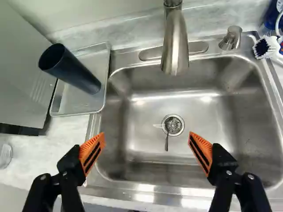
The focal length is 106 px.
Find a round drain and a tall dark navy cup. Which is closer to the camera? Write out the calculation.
Round drain: at (172, 125), depth ~ 51.7 cm
Tall dark navy cup: at (74, 73), depth ~ 30.4 cm
Comparison: 30.4 < 51.7
Closer to the camera: tall dark navy cup
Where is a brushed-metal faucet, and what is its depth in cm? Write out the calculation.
Position in the image: (175, 49)
Edge pixels: (164, 37), (187, 37)
Size in pixels = 187 - 164 = 23 px
True size ~ 3.8 cm
Depth = focal length * true size / size in pixels = 106 * 3.8 / 23 = 17.5 cm
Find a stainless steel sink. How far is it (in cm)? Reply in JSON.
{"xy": [212, 115], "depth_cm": 48.8}
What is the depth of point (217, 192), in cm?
8.7
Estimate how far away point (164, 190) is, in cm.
29.1
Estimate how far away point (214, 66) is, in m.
0.397
